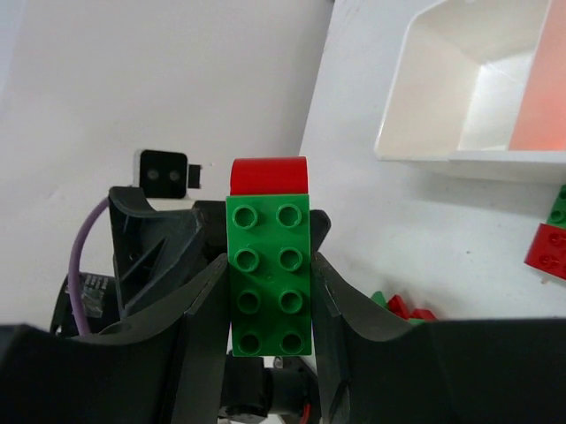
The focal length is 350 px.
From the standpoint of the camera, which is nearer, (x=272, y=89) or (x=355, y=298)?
(x=355, y=298)

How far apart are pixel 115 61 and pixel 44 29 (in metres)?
0.119

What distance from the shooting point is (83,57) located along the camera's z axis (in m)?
0.642

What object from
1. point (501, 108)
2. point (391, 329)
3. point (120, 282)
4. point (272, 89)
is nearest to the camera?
point (391, 329)

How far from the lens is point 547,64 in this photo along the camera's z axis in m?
0.233

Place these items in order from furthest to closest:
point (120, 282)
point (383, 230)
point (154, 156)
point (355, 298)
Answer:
1. point (383, 230)
2. point (154, 156)
3. point (120, 282)
4. point (355, 298)

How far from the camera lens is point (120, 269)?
213 mm

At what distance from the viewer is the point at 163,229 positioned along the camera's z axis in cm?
19.2

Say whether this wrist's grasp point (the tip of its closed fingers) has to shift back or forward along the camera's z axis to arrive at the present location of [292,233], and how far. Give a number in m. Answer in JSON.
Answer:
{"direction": "back", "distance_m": 0.021}

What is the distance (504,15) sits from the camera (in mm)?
282

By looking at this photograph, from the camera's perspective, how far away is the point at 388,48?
1.699 ft

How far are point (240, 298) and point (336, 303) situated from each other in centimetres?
4.9

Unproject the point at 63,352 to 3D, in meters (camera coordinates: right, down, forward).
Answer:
(-0.026, 0.016, 0.040)

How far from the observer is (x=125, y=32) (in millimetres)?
663

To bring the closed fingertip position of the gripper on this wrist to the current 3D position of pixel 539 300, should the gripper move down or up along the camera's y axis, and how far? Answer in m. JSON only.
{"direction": "down", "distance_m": 0.045}

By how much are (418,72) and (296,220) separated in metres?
0.277

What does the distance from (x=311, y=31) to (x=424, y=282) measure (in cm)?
67.2

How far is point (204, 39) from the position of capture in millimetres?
720

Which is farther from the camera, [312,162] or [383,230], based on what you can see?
[312,162]

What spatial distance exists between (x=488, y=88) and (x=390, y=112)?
10.2cm

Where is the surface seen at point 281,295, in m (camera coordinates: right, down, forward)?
(-0.001, 0.029, 0.126)

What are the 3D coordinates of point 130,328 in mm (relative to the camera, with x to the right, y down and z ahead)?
(-32, 24, 73)

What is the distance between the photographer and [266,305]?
0.129 m

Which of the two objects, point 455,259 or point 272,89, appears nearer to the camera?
point 455,259

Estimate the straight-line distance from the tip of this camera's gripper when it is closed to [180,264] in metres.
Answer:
0.052

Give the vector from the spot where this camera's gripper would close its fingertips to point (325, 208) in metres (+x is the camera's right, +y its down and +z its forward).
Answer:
(0.075, -0.030, 0.445)

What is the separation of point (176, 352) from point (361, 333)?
1.45 inches
